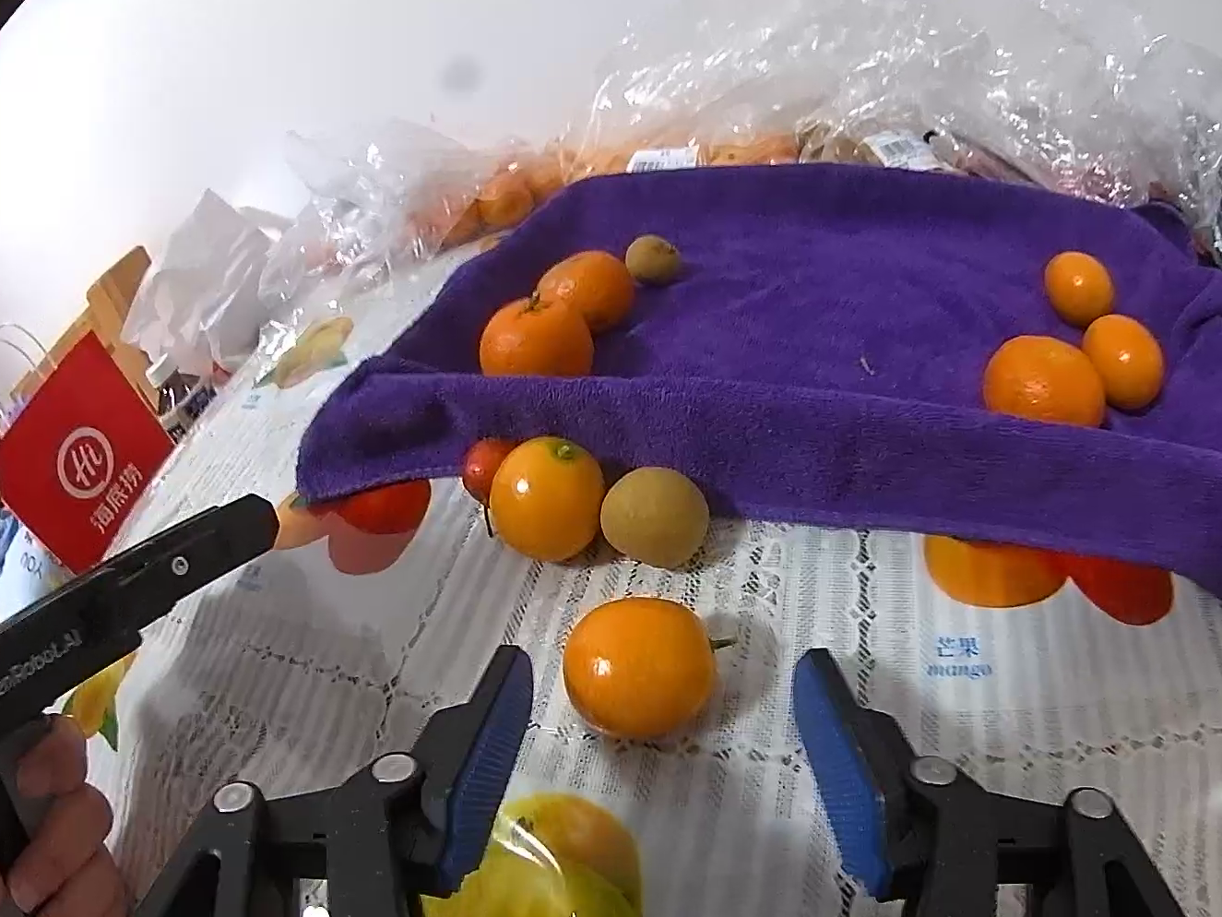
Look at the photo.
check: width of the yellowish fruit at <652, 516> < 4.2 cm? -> Yes.
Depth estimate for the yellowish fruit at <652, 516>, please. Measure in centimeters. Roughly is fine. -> Somewhere near 14 cm.
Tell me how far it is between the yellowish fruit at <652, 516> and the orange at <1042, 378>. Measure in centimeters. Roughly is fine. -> They're about 12 cm apart.
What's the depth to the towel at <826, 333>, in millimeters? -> 203 mm from the camera.
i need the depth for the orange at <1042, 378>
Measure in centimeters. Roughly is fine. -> It's 13 cm away.
